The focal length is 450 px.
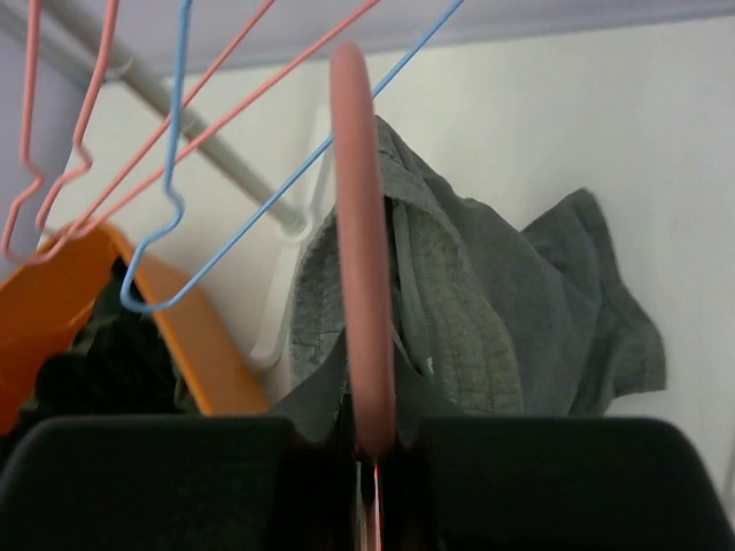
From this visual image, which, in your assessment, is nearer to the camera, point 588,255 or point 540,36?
point 588,255

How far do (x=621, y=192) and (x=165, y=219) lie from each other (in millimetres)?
628

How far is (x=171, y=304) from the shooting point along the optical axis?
0.47 meters

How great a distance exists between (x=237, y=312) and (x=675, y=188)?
541 mm

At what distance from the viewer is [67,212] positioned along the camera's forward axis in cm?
76.9

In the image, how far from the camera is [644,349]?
422 millimetres

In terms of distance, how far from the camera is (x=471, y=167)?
1.832 feet

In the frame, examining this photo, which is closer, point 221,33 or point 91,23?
point 91,23

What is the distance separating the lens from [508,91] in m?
0.57

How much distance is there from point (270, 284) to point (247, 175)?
178mm

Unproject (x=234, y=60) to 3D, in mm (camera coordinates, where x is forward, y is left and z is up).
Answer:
(743, 228, 366)

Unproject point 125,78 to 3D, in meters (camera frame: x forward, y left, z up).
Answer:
(0.314, 0.174, 0.143)

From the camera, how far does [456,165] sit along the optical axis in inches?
22.27

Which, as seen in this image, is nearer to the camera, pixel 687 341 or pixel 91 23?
pixel 91 23

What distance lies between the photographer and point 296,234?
22.75 inches

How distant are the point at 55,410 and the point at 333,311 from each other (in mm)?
394

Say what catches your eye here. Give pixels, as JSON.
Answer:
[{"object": "pink hanger", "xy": [362, 230]}]

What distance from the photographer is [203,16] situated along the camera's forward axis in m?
0.67
